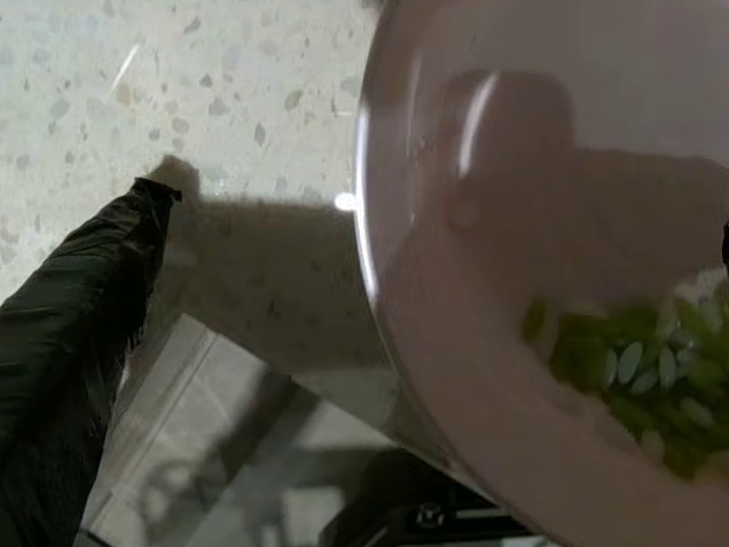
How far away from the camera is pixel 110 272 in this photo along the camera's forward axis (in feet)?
0.35

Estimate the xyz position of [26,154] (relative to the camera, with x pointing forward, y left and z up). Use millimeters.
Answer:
(148, 67, 23)

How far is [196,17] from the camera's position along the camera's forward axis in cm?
14.2

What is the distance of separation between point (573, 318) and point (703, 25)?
6.0cm

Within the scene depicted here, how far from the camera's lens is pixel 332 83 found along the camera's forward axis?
0.14m

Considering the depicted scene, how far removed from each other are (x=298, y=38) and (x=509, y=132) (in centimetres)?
4.4

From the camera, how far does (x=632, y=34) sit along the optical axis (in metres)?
0.14

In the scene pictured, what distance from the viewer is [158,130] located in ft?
0.48

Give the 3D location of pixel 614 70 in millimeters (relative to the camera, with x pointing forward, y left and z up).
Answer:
(139, -46, 37)

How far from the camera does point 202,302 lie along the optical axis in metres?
0.15

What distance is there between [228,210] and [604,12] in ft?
0.26

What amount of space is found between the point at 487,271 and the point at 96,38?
8.7cm

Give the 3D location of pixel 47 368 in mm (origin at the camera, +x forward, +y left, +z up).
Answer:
(87, 37, -11)

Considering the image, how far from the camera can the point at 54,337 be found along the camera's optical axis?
9.2 centimetres

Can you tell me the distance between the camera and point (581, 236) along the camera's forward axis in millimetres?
148

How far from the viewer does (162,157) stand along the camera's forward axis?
14.8 cm

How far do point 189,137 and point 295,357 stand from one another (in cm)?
4.9

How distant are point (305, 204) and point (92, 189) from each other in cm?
4.3
